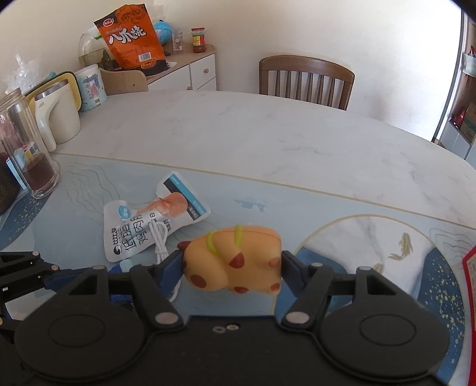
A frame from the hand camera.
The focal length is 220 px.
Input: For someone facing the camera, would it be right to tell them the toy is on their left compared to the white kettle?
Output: Yes.
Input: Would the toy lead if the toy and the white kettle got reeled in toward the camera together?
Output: Yes.
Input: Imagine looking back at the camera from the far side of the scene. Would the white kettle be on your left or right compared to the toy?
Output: Right.
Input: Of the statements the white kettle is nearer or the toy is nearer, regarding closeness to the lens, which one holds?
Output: The toy is nearer.
